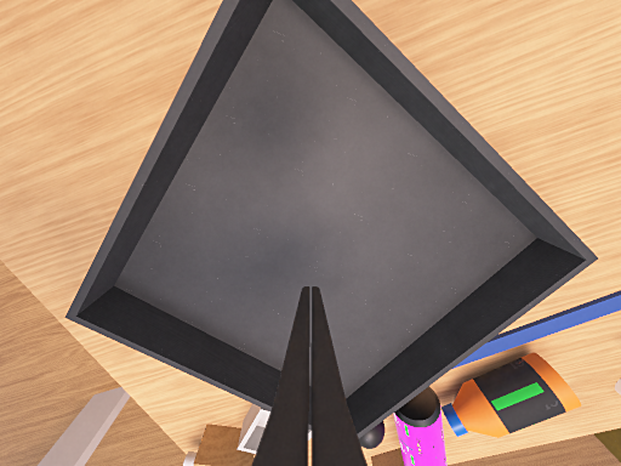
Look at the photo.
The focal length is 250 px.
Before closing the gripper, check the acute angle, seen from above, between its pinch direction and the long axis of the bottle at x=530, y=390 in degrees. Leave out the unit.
35
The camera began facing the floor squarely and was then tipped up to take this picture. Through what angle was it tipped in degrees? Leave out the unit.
22
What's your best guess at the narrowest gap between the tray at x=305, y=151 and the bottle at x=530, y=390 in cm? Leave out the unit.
7.9
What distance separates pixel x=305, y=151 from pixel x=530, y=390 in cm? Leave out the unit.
33.1
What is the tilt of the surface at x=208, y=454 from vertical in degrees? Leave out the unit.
0
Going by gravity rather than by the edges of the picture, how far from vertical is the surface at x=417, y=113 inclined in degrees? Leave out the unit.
1
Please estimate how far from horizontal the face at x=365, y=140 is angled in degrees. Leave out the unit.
0
